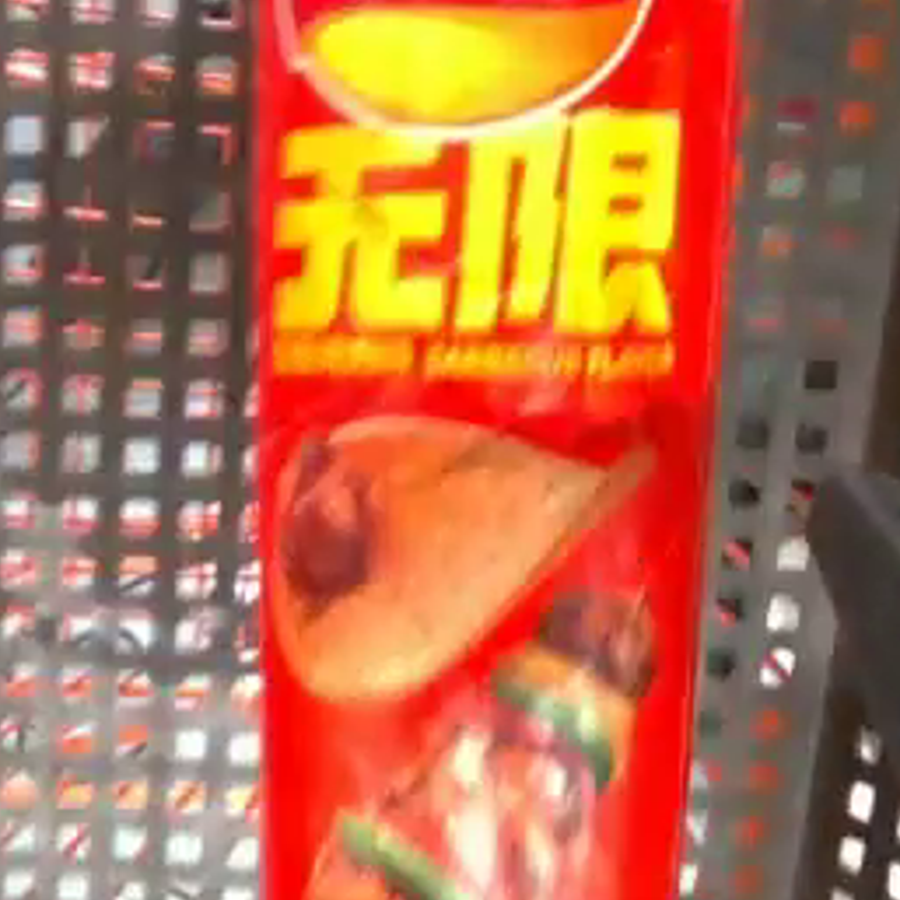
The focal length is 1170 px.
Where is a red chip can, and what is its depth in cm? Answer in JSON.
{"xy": [495, 85], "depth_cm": 13.5}
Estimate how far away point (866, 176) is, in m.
0.197
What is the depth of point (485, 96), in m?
0.135
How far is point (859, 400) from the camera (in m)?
0.204
